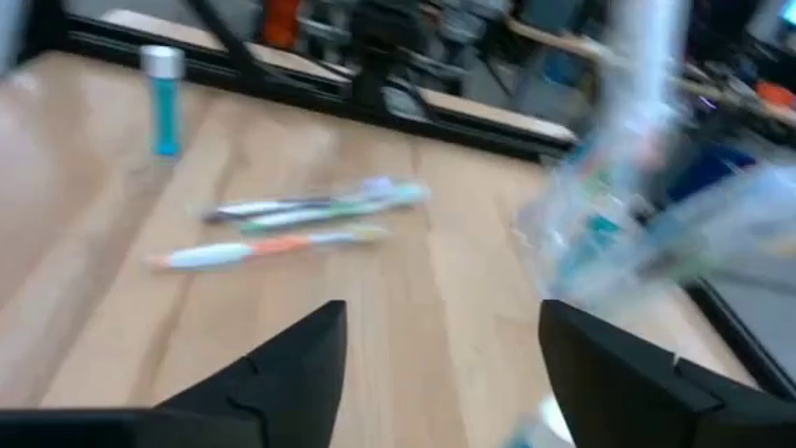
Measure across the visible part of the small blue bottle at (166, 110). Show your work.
Actual span ≈ 9.4 cm
Opposite edges: (161, 46), (171, 155)
Span in the image = √((171 - 161)² + (155 - 46)²) = 109 px
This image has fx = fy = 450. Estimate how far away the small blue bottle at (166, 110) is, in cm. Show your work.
Distance = focal length × actual span / span in the image = 450 × 9.4 / 109 = 38.8 cm
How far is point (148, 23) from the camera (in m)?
0.605
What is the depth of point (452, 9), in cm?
195.4
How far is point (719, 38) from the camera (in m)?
2.953
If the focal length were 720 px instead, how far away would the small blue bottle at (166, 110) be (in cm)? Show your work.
Distance = focal length × actual span / span in the image = 720 × 9.4 / 109 = 62.1 cm
